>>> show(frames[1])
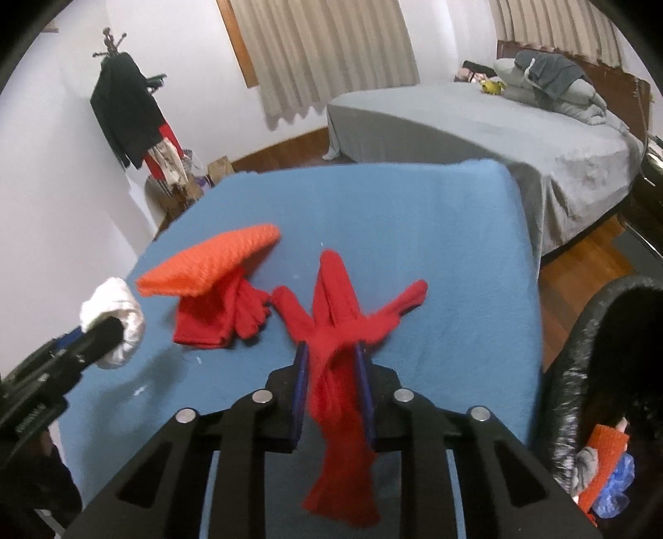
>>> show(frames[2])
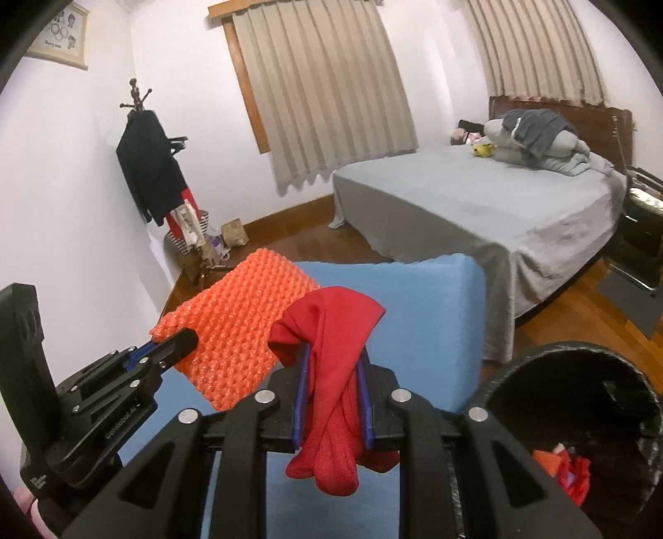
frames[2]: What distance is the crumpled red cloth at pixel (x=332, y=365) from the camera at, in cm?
10.3 cm

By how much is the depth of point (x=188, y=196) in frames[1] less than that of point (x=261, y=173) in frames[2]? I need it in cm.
67.4 cm

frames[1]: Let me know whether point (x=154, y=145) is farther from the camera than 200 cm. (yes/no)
no

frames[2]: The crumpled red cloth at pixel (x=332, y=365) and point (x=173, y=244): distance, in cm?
211.5 cm

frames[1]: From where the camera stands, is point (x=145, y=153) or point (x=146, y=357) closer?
point (x=146, y=357)

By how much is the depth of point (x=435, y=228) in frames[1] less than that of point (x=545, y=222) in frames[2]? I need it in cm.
37.2 cm

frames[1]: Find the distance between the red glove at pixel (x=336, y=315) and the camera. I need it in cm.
17.1 cm

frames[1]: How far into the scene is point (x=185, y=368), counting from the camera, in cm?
19.3 cm

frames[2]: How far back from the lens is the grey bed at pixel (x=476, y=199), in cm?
82.9 cm

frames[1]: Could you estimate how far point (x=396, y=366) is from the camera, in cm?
15.5 cm

